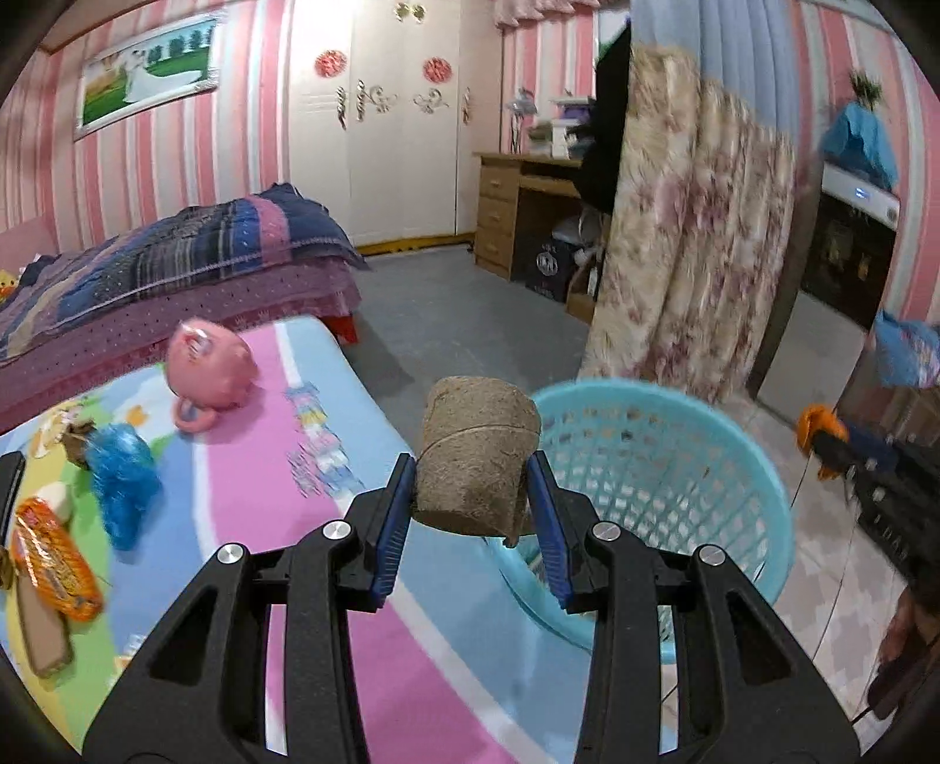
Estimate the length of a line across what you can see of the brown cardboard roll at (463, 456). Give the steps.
Actual span ≈ 3.4 cm
Edge pixels: (420, 452), (525, 464)
Span in the image = √((525 - 420)² + (464 - 452)²) = 106 px
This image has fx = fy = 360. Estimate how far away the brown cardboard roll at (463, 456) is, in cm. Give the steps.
Distance = focal length × actual span / span in the image = 360 × 3.4 / 106 = 11.5 cm
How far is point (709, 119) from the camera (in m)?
0.469
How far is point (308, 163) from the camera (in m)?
1.841
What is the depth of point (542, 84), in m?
1.906
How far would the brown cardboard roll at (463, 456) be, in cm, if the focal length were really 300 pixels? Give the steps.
Distance = focal length × actual span / span in the image = 300 × 3.4 / 106 = 9.6 cm
